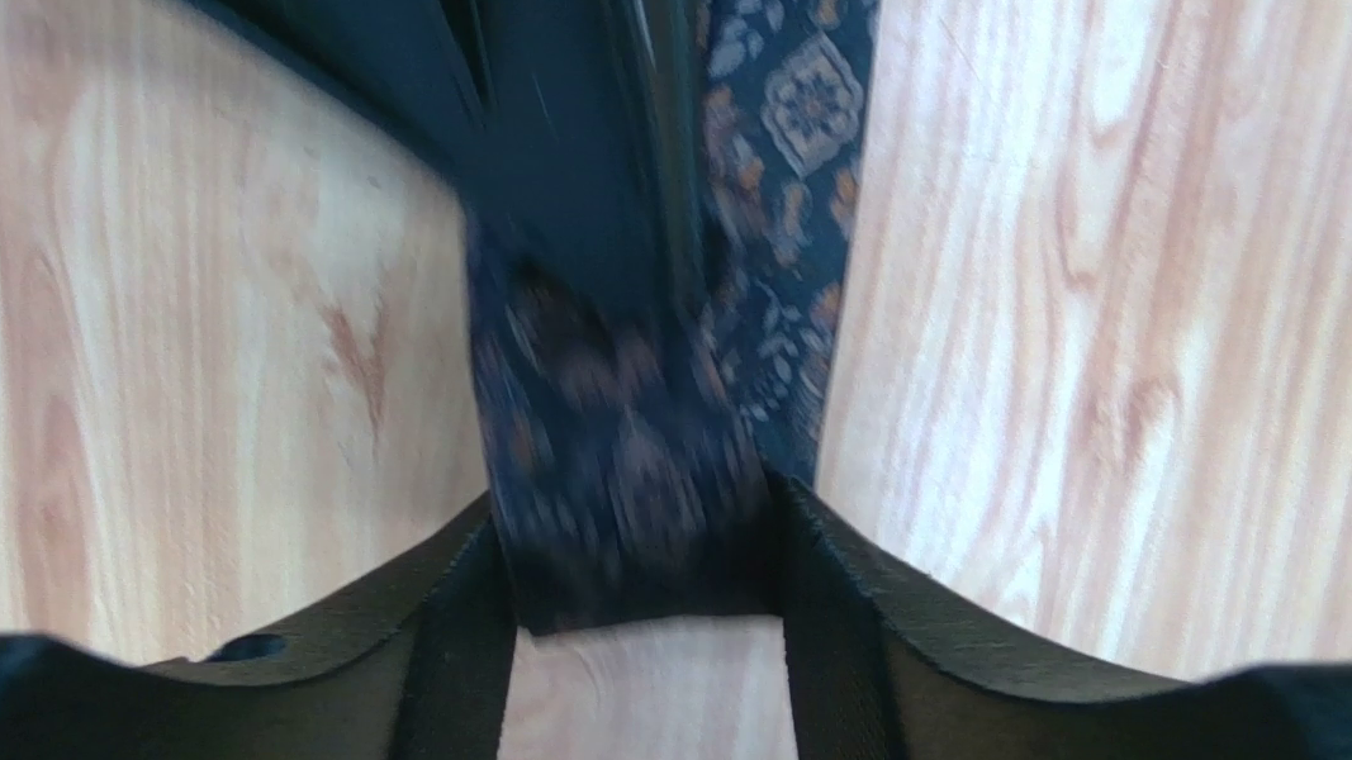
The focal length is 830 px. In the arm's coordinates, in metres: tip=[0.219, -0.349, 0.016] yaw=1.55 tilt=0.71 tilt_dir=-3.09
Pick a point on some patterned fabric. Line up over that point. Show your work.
Patterned fabric: pixel (636, 408)
Where the gripper would land: (652, 500)
Gap right in the image ≈ -0.001 m
Gap up in the image ≈ 0.021 m
Image right, in the arm's axes = (cos(yaw), sin(yaw)) = (cos(1.55), sin(1.55)) = (0.021, 1.000)
Image up, in the arm's axes = (-sin(yaw), cos(yaw)) = (-1.000, 0.021)
Move = gap right × image right + gap up × image up = -0.001 × (0.021, 1.000) + 0.021 × (-1.000, 0.021) = (-0.021, -0.001) m
Goal = tip + move = (0.219, -0.349) + (-0.021, -0.001) = (0.198, -0.350) m
Length of the move = √((-0.021)² + (-0.001)²) = 0.021 m
Lined up before moving (within 0.02 m)? 0.021 ≥ 0.02, so no
